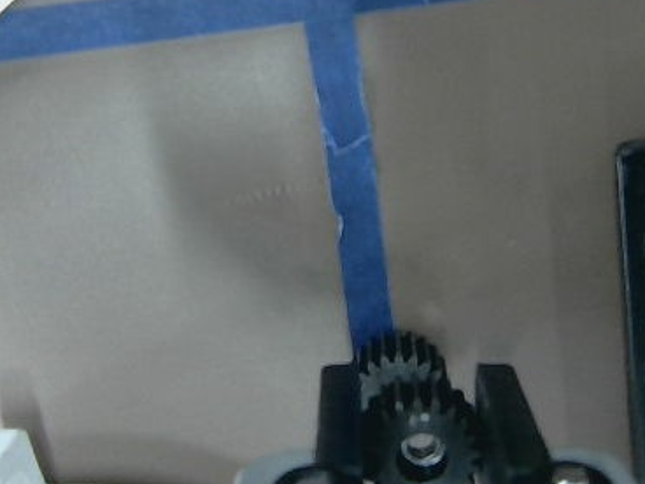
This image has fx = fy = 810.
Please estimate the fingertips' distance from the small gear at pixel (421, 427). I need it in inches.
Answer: 0.4 in.
